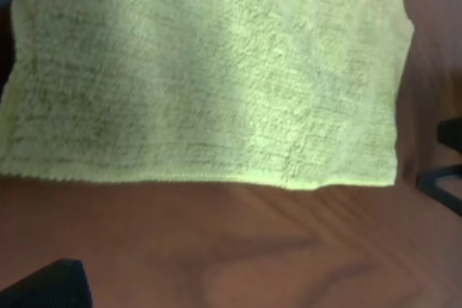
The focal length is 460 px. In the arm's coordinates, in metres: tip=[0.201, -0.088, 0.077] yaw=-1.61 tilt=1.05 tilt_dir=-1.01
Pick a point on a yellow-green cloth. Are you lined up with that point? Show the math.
Yellow-green cloth: at (211, 40)
Spot straight below the gripper: (54, 227)
Gap right in the image ≈ 0.054 m
Gap up in the image ≈ 0.070 m
Image right, in the arm's axes = (cos(yaw), sin(yaw)) = (cos(-1.61), sin(-1.61)) = (-0.039, -0.999)
Image up, in the arm's axes = (-sin(yaw), cos(yaw)) = (0.999, -0.039)
Move = gap right × image right + gap up × image up = 0.054 × (-0.039, -0.999) + 0.070 × (0.999, -0.039) = (0.068, -0.057) m
New position = tip + move = (0.201, -0.088) + (0.068, -0.057) = (0.269, -0.145) m
Distance to move = √(0.068² + (-0.057)²) = 0.089 m
Lined up (within 0.02 m)? 0.089 ≥ 0.02, so no
